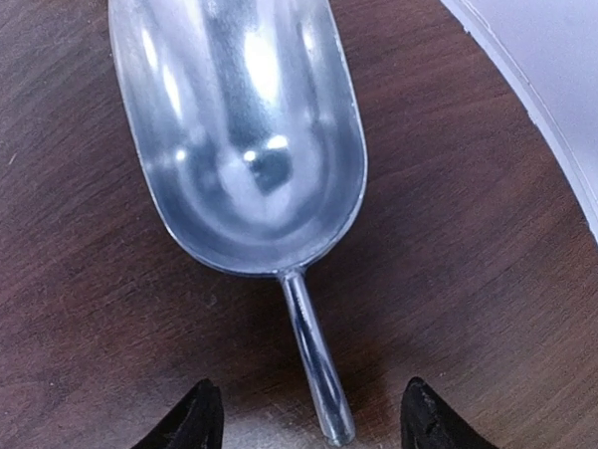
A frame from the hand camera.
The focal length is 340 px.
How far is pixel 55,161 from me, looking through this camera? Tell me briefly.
Roughly 0.124 meters from the viewpoint.
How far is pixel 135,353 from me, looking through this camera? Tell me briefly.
Roughly 0.114 meters from the viewpoint.
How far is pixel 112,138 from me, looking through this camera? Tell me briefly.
Roughly 0.125 meters from the viewpoint.
